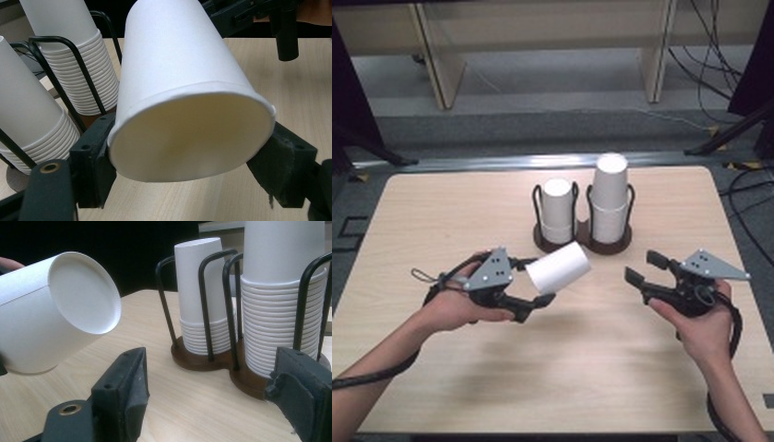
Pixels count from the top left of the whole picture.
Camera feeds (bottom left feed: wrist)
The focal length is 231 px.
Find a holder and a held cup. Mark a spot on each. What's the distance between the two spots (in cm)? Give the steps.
Holder: at (204, 360), depth ~ 29.1 cm
Held cup: at (35, 327), depth ~ 13.5 cm
Gap in the image plane ~ 11.3 cm
Depth gap = 29.1 - 13.5 = 15.6 cm
Total distance = sqrt(gap in the image plane**2 + depth gap**2) = sqrt(11.3**2 + 15.6**2) = 19.3 cm
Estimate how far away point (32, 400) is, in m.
0.303
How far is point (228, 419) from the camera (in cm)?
21.7
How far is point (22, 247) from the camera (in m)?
1.052
